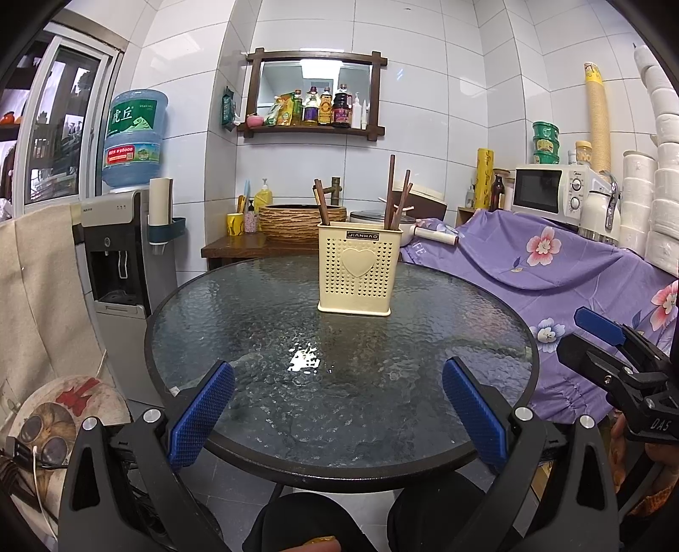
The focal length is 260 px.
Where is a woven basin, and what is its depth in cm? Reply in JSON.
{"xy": [284, 223], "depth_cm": 95.6}
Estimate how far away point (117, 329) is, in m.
0.757
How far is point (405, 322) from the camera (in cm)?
44.7
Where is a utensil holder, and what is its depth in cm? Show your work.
Pixel: (357, 254)
Edges: (319, 265), (395, 271)
Apparent span = sqrt((395 - 319)^2 + (271 - 265)^2) = 76 px
Physical span: about 13.0 cm
Depth = focal length * physical span / apparent span = 260 * 13.0 / 76 = 44.5 cm
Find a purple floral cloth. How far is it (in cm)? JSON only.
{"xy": [545, 271], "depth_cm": 68.0}
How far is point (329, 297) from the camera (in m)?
0.464
